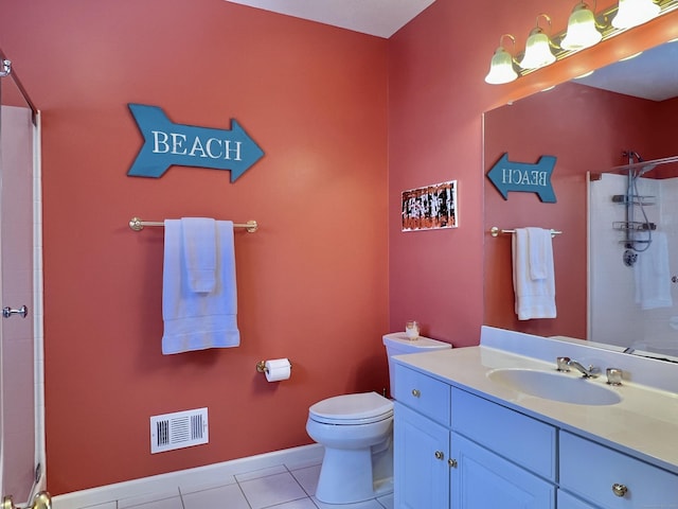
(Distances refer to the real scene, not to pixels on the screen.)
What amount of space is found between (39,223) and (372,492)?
2037mm

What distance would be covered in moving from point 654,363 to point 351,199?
1749mm

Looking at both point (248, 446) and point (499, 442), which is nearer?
point (499, 442)

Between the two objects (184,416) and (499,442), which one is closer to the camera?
(499,442)

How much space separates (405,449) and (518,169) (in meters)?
1.28

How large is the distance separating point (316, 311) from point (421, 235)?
764mm

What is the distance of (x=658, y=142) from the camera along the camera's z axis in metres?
1.37

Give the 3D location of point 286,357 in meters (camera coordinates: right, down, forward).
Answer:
(-0.30, 0.60, 2.48)

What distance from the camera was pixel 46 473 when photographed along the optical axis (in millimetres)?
1972

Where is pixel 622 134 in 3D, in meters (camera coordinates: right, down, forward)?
(0.98, -0.42, 1.48)

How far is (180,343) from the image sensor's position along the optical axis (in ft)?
6.86

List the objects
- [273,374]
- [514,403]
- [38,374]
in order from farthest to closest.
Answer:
[273,374], [38,374], [514,403]

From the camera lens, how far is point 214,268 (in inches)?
85.1

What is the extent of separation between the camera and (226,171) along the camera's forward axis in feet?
7.62

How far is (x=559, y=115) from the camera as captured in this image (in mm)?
1683

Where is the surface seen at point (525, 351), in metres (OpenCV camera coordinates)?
(0.78, 0.40, 1.77)

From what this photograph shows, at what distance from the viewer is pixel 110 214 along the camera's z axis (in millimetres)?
2090

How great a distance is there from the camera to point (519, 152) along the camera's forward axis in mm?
1857

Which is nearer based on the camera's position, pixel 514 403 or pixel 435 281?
pixel 514 403

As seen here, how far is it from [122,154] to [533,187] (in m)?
1.93

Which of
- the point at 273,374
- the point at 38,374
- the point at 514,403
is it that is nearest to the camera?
the point at 514,403

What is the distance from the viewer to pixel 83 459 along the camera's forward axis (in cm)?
204

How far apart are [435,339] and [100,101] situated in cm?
208
